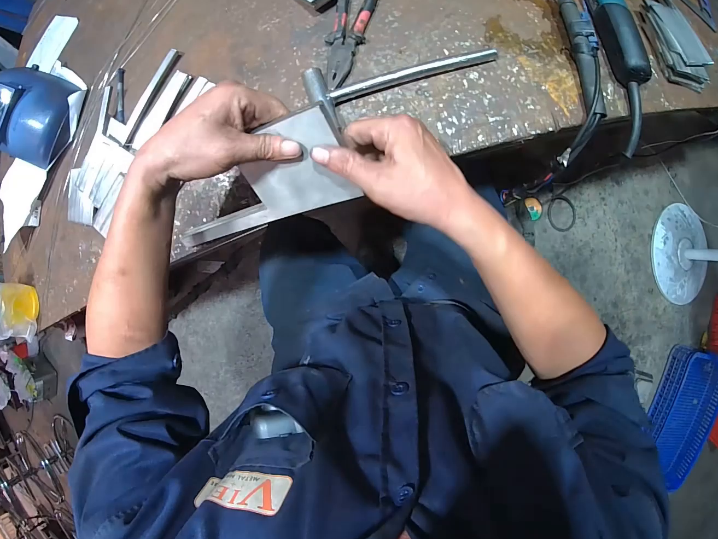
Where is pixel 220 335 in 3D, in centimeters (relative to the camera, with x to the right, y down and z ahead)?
(-50.3, 23.9, 114.1)

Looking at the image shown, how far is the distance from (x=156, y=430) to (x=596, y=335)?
0.410 meters

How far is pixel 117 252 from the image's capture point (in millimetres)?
235

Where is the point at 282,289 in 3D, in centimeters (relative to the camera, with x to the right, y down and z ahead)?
(-13.8, 3.6, 60.1)

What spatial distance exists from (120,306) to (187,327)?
1039 millimetres

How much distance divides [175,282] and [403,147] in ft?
3.735

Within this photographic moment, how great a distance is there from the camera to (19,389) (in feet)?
3.764

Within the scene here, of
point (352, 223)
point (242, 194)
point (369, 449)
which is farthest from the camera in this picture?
point (352, 223)

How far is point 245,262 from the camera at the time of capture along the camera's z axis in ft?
3.655

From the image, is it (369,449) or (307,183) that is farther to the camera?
(307,183)

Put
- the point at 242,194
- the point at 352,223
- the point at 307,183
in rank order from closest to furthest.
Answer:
the point at 307,183
the point at 242,194
the point at 352,223

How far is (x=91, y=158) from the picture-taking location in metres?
0.385

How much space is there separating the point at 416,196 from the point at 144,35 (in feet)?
1.925

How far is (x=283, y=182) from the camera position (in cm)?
30.1

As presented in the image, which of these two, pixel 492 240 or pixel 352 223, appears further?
pixel 352 223

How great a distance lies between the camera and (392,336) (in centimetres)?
35.2

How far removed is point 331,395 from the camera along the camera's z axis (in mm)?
299

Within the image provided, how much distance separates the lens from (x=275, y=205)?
0.322 metres

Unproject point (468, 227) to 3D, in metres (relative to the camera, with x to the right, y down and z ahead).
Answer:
(0.086, -0.033, 0.253)

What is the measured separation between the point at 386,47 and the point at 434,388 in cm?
37.9

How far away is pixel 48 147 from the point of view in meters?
0.405

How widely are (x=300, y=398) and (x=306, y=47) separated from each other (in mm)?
407
